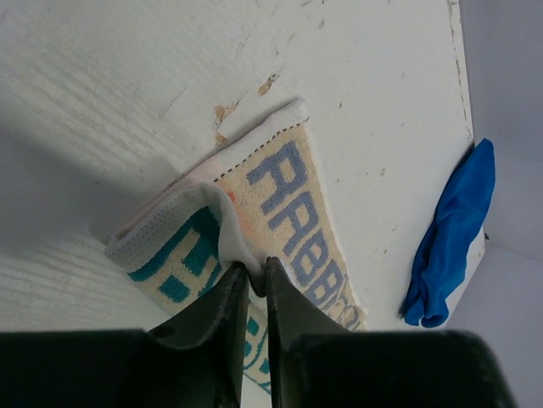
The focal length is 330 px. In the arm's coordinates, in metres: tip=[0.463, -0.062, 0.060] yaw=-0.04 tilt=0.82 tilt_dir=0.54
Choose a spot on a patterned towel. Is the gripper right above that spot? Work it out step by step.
Patterned towel: pixel (249, 206)
Spot straight below the gripper: (211, 229)
Gap right in the image ≈ 0.029 m
Gap up in the image ≈ 0.003 m
Image right, in the arm's axes = (cos(yaw), sin(yaw)) = (cos(-0.04), sin(-0.04)) = (0.999, -0.040)
Image up, in the arm's axes = (-sin(yaw), cos(yaw)) = (0.040, 0.999)
Move = gap right * image right + gap up * image up = 0.029 * (0.999, -0.040) + 0.003 * (0.040, 0.999) = (0.029, 0.002) m
Target = tip + move = (0.463, -0.062) + (0.029, 0.002) = (0.492, -0.060) m
Length of the move = sqrt(0.029^2 + 0.002^2) = 0.029 m
Lined up (within 0.02 m)? 0.029 >= 0.02, so no
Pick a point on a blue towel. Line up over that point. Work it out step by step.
Blue towel: pixel (438, 272)
Spot straight below the gripper: (211, 229)
Gap right in the image ≈ 0.318 m
Gap up in the image ≈ -0.169 m
Image right, in the arm's axes = (cos(yaw), sin(yaw)) = (cos(-0.04), sin(-0.04)) = (0.999, -0.040)
Image up, in the arm's axes = (-sin(yaw), cos(yaw)) = (0.040, 0.999)
Move = gap right * image right + gap up * image up = 0.318 * (0.999, -0.040) + (-0.169) * (0.040, 0.999) = (0.311, -0.182) m
Target = tip + move = (0.463, -0.062) + (0.311, -0.182) = (0.774, -0.244) m
Length of the move = sqrt(0.311^2 + (-0.182)^2) = 0.360 m
Lined up before moving (within 0.02 m)? 0.360 >= 0.02, so no
